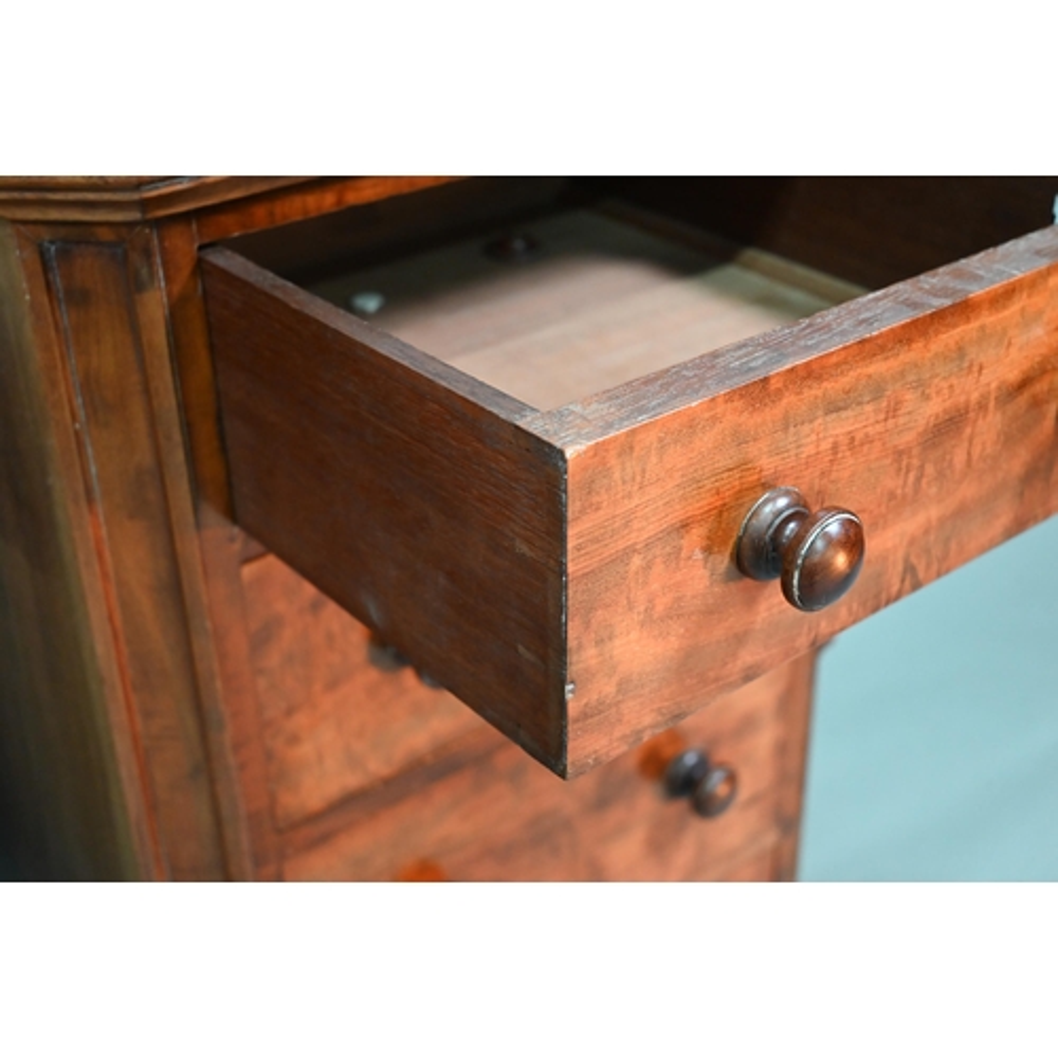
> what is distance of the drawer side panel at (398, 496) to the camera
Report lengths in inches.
30.1 inches.
